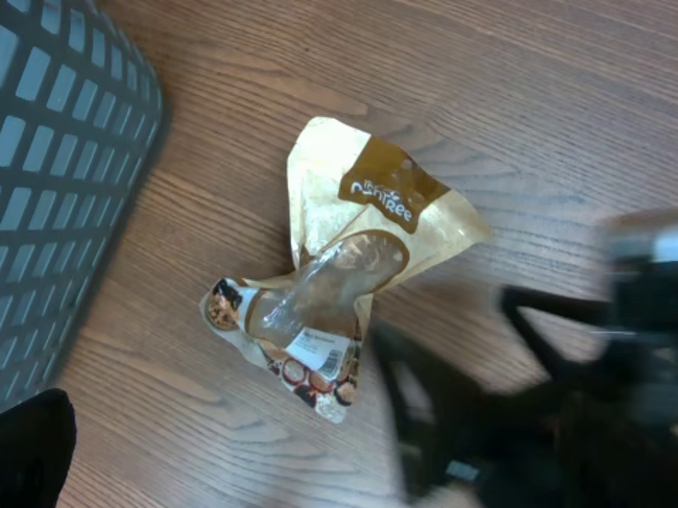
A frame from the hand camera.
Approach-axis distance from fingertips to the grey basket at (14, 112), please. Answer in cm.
About 17.4 centimeters

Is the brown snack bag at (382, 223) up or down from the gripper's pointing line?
Down

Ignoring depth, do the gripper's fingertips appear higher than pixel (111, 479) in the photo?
Yep

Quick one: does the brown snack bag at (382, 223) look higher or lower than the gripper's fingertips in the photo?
Higher

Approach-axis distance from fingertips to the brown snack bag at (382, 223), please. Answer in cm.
About 23.2 centimeters

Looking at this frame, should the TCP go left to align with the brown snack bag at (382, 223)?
Nope

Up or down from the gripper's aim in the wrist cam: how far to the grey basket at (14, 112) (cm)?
Up 3.5 centimeters

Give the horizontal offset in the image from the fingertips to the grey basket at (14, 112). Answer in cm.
Left 15.3 centimeters

